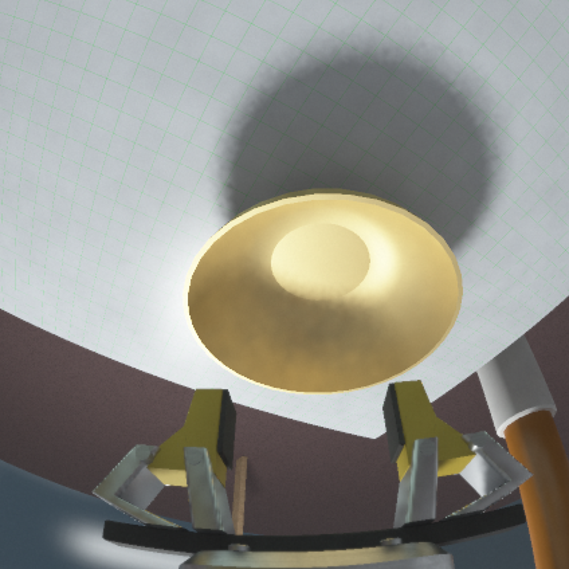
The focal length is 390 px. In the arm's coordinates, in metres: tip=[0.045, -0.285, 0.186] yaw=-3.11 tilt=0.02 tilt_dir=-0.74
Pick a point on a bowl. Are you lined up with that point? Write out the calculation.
Bowl: pixel (322, 291)
Going straight down, the gripper lands at: (304, 197)
Gap right in the picture ≈ 0.011 m
Gap up in the picture ≈ -0.091 m
Picture right, in the arm's axes = (cos(yaw), sin(yaw)) = (cos(-3.11), sin(-3.11)) = (-1.000, -0.032)
Picture up, in the arm's axes = (-sin(yaw), cos(yaw)) = (0.032, -1.000)
Move = gap right · picture right + gap up · picture up = 0.011 · (-1.000, -0.032) + (-0.091) · (0.032, -1.000) = (-0.014, 0.091) m
New position = tip + move = (0.045, -0.285) + (-0.014, 0.091) = (0.031, -0.194) m
Length of the move = √((-0.014)² + 0.091²) = 0.092 m
Lined up (within 0.02 m)? 0.092 ≥ 0.02, so no
